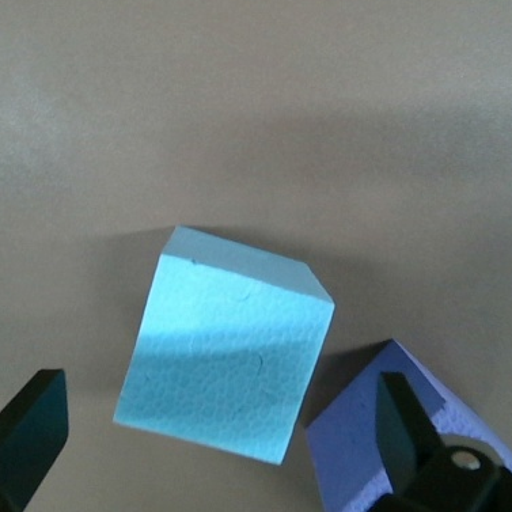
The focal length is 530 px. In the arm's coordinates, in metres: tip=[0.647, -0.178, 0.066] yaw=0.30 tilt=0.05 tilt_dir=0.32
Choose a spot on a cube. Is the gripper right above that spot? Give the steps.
Cube: at (224, 346)
Going straight down, the gripper lands at: (221, 388)
Gap right in the picture ~ 0.001 m
Gap up in the picture ~ 0.014 m
Picture right, in the arm's axes = (cos(yaw), sin(yaw)) = (cos(0.30), sin(0.30)) = (0.955, 0.296)
Picture up, in the arm's axes = (-sin(yaw), cos(yaw)) = (-0.296, 0.955)
Move = gap right * picture right + gap up * picture up = 0.001 * (0.955, 0.296) + 0.014 * (-0.296, 0.955) = (-0.003, 0.014) m
Goal = tip + move = (0.647, -0.178) + (-0.003, 0.014) = (0.644, -0.164) m
Distance to move = sqrt((-0.003)**2 + 0.014**2) = 0.014 m
Lined up (within 0.02 m)? 0.014 < 0.02, so yes
